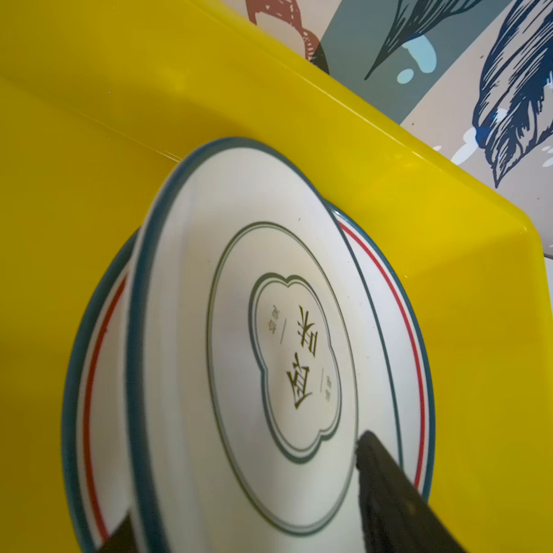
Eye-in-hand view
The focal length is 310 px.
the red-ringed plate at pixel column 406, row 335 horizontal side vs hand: right
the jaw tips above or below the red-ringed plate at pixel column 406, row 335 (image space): below
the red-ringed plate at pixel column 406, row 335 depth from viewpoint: 19 cm
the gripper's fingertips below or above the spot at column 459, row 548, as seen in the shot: above
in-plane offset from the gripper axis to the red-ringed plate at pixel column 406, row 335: right by 8 cm and down by 3 cm
